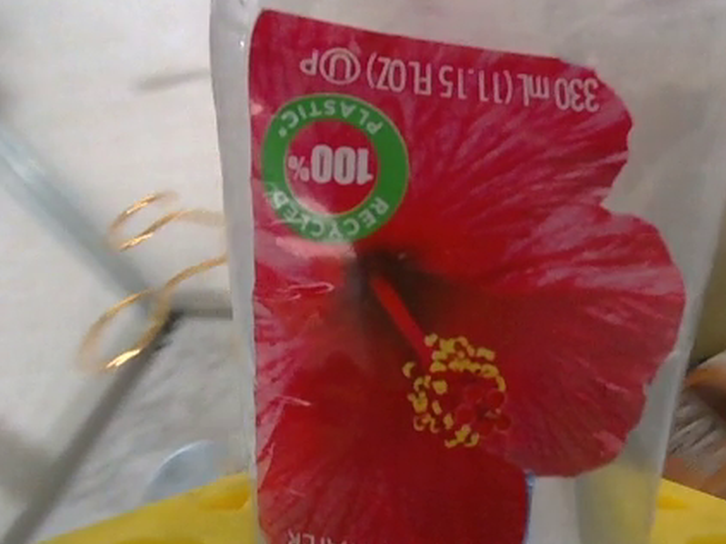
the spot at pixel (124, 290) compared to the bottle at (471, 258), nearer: bottle at (471, 258)
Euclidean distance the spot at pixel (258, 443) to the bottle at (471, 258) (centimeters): 2.5
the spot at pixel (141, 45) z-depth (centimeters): 57.6
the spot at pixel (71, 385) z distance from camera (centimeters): 87.3
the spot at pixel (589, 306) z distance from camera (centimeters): 5.9
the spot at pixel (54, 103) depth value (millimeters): 696
